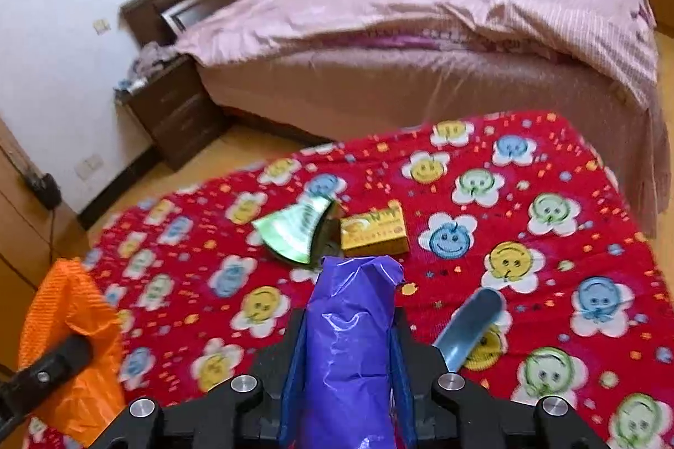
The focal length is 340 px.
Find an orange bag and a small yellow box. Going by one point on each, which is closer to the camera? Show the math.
Orange bag: at (67, 304), depth ≈ 13.2 cm
Small yellow box: at (375, 232), depth ≈ 21.2 cm
Compare the depths: 13.2 < 21.2
Closer to the camera: orange bag
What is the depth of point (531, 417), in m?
0.06
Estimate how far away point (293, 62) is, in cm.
99.7
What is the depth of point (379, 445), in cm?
8.4
